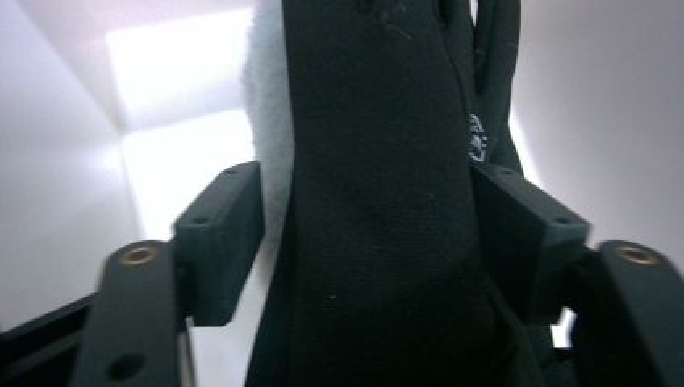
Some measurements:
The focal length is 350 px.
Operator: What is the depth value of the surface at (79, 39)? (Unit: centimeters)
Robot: 17.1 centimeters
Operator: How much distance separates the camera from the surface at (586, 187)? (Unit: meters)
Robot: 0.194 meters
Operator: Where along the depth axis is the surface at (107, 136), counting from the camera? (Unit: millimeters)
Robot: 174 millimeters
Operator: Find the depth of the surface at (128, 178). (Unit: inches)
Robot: 6.8 inches
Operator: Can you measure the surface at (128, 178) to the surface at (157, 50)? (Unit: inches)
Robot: 2.7 inches
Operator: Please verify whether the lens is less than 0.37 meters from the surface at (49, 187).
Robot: Yes
